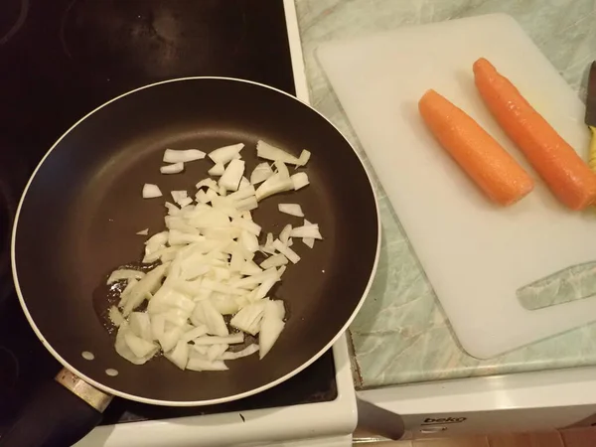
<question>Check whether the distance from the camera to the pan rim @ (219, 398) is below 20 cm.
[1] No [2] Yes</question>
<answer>1</answer>
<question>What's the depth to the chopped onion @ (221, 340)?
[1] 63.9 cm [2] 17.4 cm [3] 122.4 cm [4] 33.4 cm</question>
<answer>1</answer>
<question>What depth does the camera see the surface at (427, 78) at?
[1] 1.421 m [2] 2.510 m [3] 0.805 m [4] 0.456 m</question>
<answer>3</answer>
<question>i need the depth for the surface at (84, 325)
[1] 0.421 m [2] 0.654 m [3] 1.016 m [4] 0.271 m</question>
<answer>2</answer>
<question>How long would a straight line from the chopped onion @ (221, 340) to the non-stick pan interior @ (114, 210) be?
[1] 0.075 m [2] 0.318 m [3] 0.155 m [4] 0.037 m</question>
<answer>3</answer>
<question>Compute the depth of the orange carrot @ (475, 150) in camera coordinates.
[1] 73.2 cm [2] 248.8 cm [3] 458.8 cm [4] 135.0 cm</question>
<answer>1</answer>
